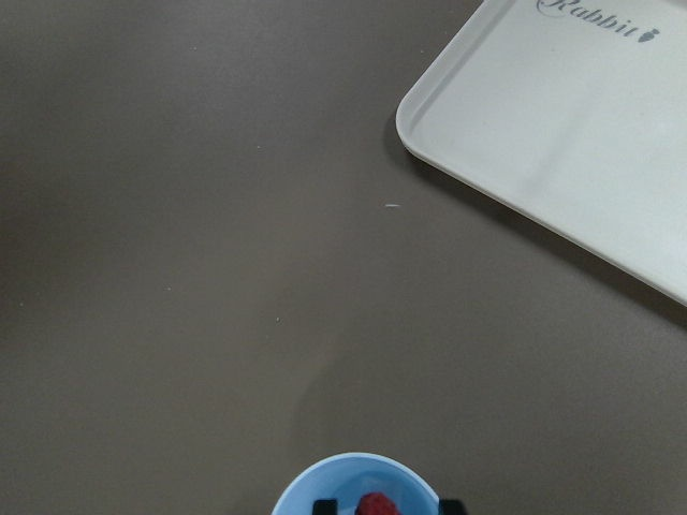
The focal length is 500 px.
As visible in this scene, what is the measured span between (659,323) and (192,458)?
281mm

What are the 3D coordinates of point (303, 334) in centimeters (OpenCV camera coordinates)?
(-2.6, 4.9, 31.0)

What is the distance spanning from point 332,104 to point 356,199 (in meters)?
0.083

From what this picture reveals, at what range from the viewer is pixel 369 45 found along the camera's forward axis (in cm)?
38.7

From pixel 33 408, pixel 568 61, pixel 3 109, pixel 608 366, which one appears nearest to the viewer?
pixel 608 366

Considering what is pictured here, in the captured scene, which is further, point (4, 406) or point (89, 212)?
point (89, 212)

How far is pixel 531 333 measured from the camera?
291 millimetres

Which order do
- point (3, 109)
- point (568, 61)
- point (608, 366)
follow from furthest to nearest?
point (3, 109) → point (568, 61) → point (608, 366)

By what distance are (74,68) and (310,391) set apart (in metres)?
0.346

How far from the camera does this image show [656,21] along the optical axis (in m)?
0.355

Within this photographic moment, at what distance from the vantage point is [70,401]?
1.034ft

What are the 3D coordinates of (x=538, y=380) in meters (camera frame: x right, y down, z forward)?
(0.110, 0.071, 0.281)

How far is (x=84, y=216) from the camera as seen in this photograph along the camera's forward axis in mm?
366

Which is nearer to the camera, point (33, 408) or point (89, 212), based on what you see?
point (33, 408)

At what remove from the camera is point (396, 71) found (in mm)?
375

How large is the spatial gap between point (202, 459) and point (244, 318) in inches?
3.41

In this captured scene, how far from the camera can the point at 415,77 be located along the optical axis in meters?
0.370

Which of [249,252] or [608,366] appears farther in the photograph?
[249,252]

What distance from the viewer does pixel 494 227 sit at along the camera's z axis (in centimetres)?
31.8

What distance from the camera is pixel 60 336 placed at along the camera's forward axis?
1.092ft

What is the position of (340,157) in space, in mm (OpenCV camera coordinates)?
(-3, -71, 354)

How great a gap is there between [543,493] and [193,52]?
403 mm

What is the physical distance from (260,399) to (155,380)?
7.0cm
